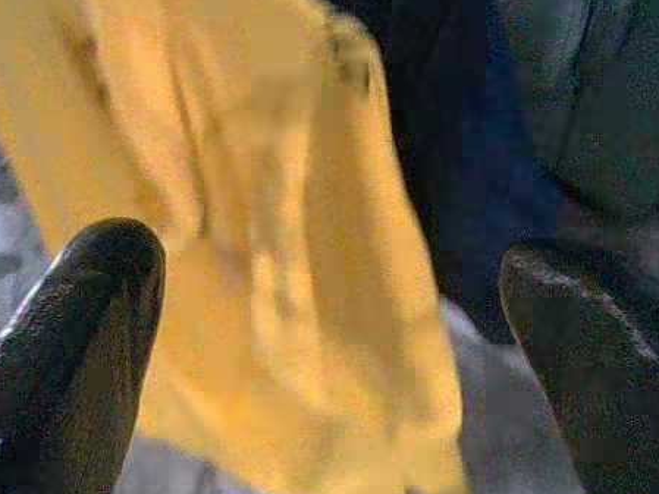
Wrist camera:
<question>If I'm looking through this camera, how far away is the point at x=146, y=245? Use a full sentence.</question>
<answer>In camera coordinates, the point at x=146, y=245 has a depth of 90 mm.</answer>
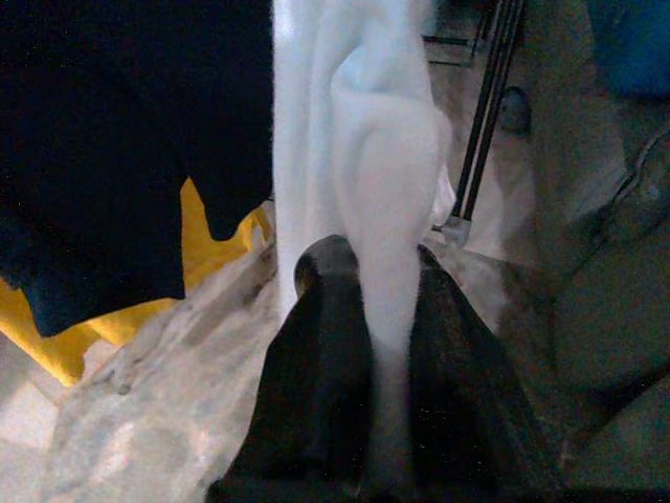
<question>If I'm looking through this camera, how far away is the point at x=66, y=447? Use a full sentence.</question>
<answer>In camera coordinates, the point at x=66, y=447 has a depth of 713 mm.</answer>
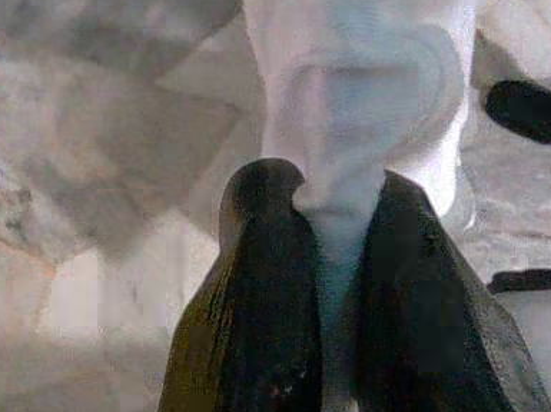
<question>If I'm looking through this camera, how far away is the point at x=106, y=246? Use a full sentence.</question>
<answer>In camera coordinates, the point at x=106, y=246 has a depth of 833 mm.</answer>
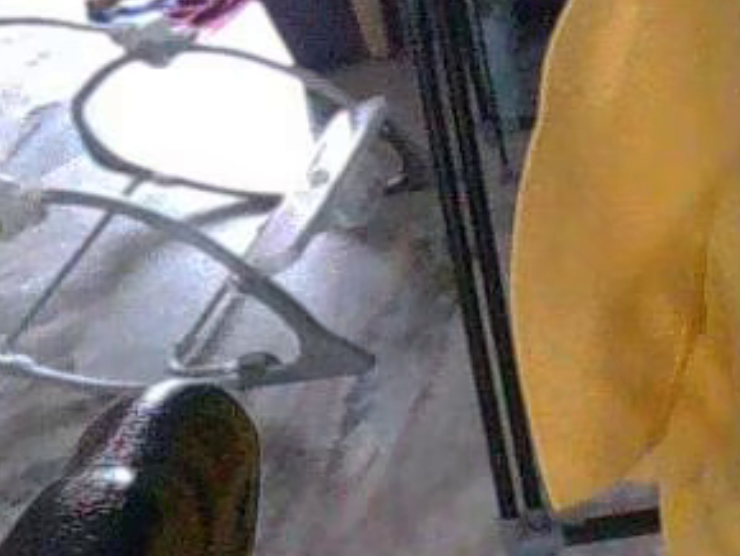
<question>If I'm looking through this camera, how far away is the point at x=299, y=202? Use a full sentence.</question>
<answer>In camera coordinates, the point at x=299, y=202 has a depth of 1144 mm.</answer>
